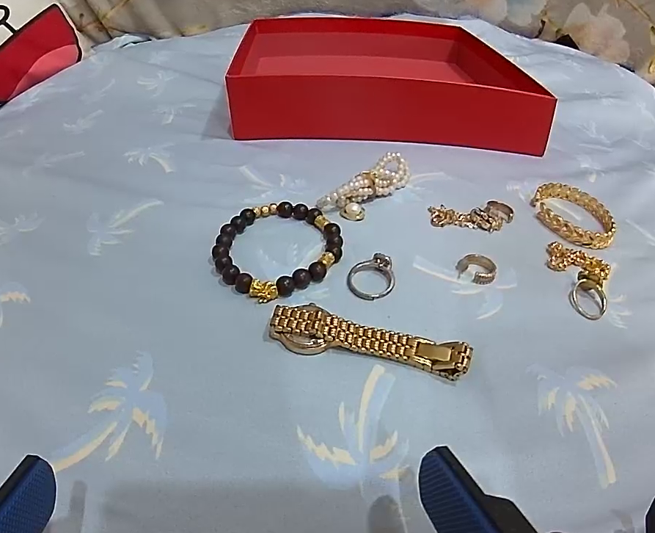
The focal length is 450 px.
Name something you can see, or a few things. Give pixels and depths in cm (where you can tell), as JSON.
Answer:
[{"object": "red box", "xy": [388, 89], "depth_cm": 28.8}, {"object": "silver ring", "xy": [372, 278]}, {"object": "gold watch", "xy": [370, 341], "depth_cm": 16.7}, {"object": "pearl strand", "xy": [370, 180]}, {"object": "dark bead bracelet", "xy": [276, 250]}]

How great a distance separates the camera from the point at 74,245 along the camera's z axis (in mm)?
211

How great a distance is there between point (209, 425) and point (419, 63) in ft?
1.547

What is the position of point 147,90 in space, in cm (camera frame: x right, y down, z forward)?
(-17.1, -18.2, 40.5)

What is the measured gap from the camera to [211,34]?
1.813 ft

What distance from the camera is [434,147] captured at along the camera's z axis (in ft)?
1.026

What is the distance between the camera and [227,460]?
5.08 inches

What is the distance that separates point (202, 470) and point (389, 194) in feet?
0.599

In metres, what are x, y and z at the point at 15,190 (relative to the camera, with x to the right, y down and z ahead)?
(-0.217, -0.062, 0.262)

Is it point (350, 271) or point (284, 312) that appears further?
point (350, 271)

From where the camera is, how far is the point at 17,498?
7.1 cm

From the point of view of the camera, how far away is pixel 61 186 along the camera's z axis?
0.263m

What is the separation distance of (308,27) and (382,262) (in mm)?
380

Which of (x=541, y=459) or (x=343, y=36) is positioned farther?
(x=343, y=36)

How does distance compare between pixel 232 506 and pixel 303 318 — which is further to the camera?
pixel 303 318

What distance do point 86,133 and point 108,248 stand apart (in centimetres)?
19.0

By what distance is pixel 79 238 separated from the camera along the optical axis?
0.706 feet

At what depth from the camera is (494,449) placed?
13.6 centimetres
